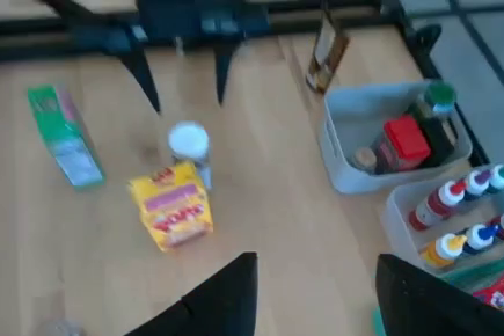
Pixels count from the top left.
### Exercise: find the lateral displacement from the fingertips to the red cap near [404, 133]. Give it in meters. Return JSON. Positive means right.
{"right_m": 0.151}

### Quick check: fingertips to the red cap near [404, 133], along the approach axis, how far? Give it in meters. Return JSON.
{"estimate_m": 0.422}

